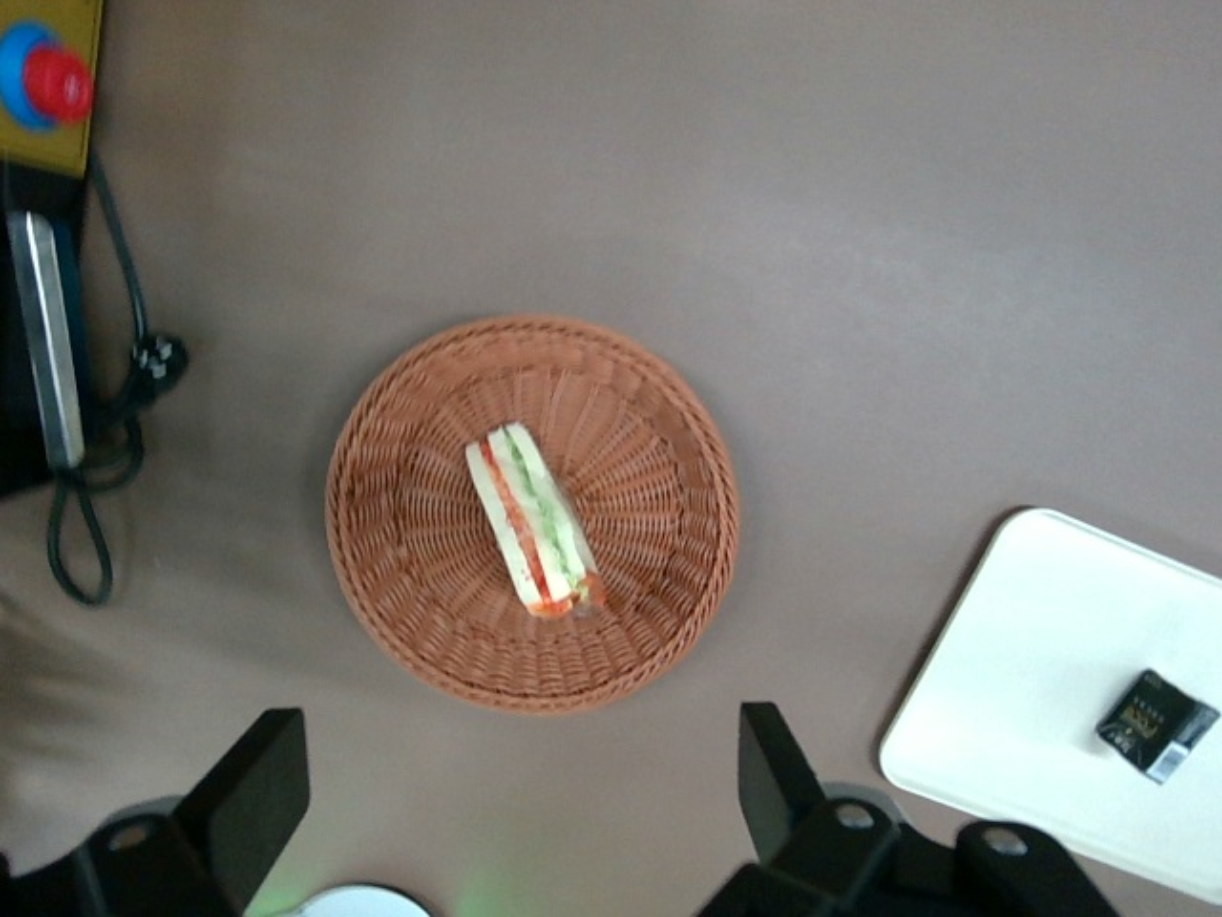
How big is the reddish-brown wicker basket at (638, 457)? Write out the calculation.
Actual span: about 29.0 cm
Opposite edges: (327, 514), (737, 514)
Span in pixels = 737 - 327 = 410 px
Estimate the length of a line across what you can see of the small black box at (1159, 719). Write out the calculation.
Actual span: about 6.9 cm
Opposite edges: (1127, 759), (1183, 692)
Span in pixels = sqrt((1183 - 1127)^2 + (759 - 692)^2) = 87 px
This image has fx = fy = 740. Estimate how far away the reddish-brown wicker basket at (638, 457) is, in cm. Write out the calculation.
Depth = focal length * actual span / span in pixels = 740 * 29.0 / 410 = 52.3 cm
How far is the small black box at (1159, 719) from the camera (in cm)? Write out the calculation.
Depth = focal length * actual span / span in pixels = 740 * 6.9 / 87 = 58.7 cm
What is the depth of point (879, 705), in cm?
61.9
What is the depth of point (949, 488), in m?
0.578
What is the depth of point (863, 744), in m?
0.628
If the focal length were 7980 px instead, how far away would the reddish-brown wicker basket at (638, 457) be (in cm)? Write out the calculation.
Depth = focal length * actual span / span in pixels = 7980 * 29.0 / 410 = 564.4 cm
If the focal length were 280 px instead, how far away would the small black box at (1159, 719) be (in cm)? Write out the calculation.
Depth = focal length * actual span / span in pixels = 280 * 6.9 / 87 = 22.2 cm
